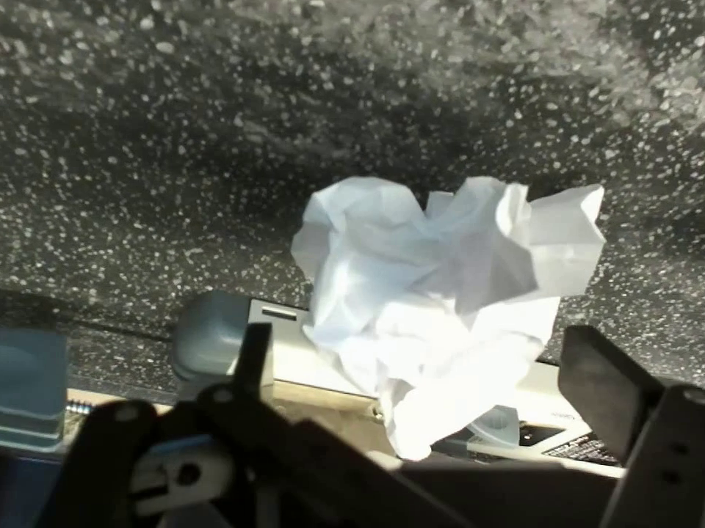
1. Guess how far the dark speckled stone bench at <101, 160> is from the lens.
0.16 m
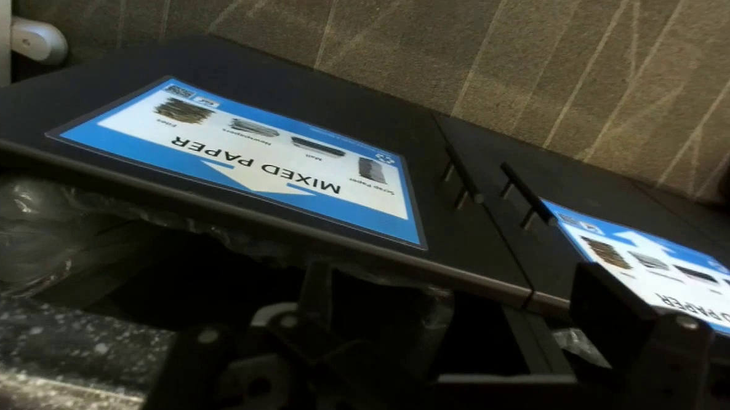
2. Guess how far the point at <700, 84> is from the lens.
0.95 m
